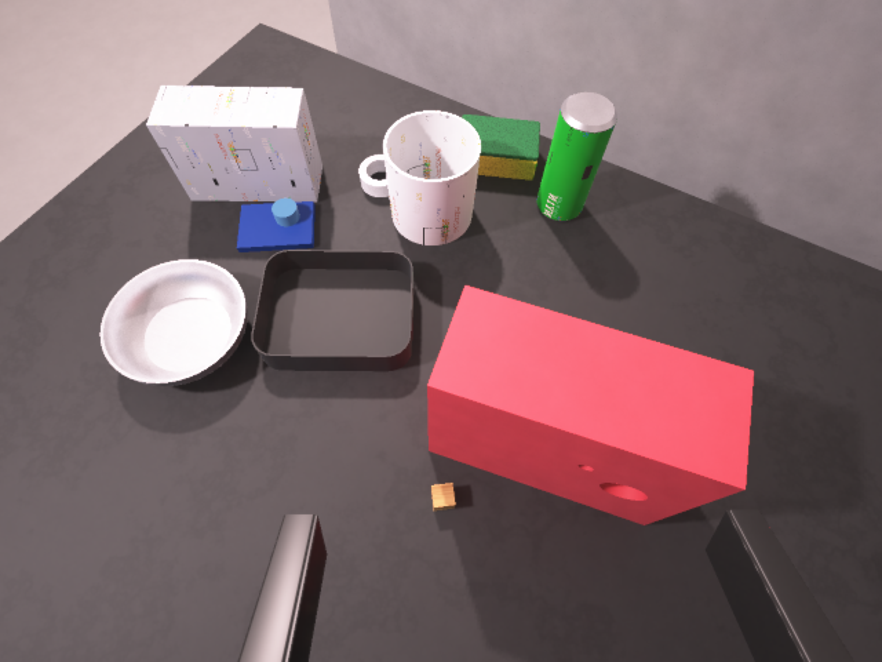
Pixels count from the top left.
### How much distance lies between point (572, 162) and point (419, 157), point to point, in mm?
Approximately 168 mm

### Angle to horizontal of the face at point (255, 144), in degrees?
Approximately 90°

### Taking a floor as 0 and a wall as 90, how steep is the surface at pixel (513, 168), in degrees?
Approximately 90°

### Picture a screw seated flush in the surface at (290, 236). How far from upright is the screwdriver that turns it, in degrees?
Approximately 0°

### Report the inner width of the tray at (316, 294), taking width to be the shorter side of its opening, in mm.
Approximately 115 mm

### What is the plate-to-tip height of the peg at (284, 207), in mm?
Approximately 16 mm

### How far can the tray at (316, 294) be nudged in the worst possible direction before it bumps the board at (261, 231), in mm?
Approximately 25 mm

